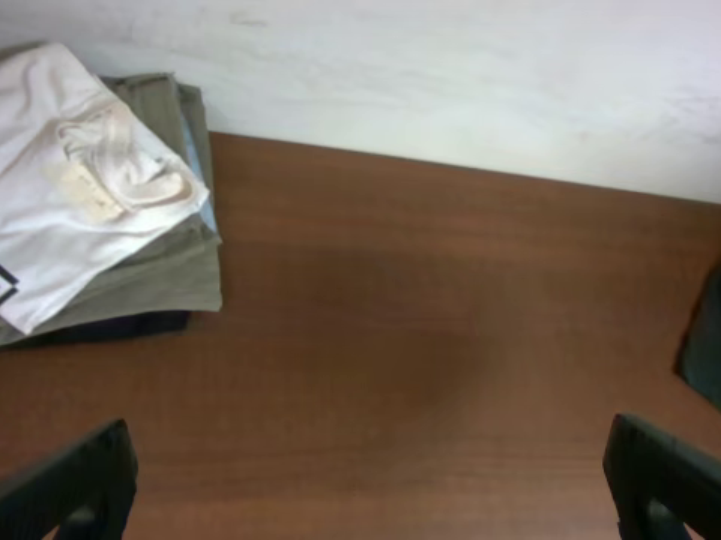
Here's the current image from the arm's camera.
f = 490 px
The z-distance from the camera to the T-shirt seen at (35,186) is 17.7 inches.
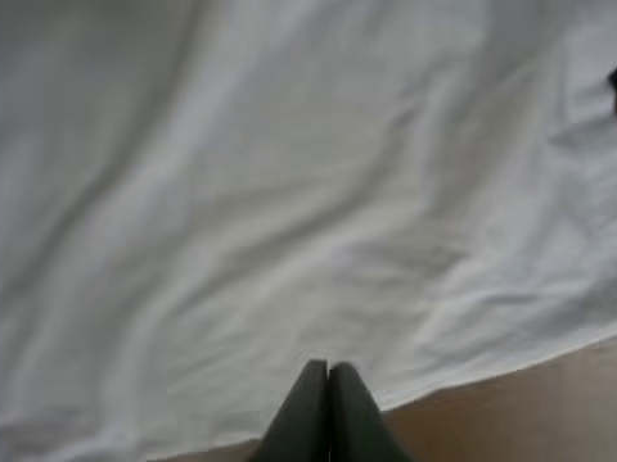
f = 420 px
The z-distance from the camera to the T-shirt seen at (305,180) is 8.3 inches.
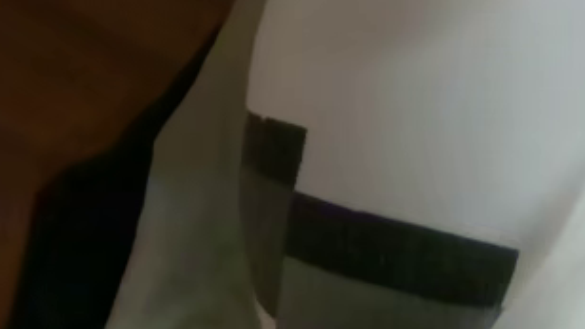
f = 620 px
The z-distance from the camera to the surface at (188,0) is 14.0 inches.
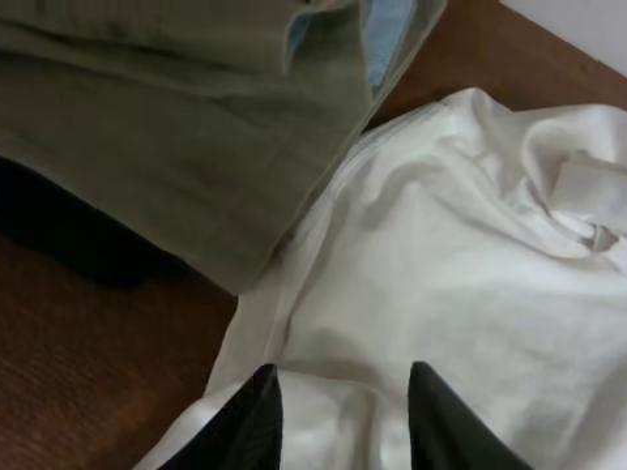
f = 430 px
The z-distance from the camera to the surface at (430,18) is 8.0 inches.
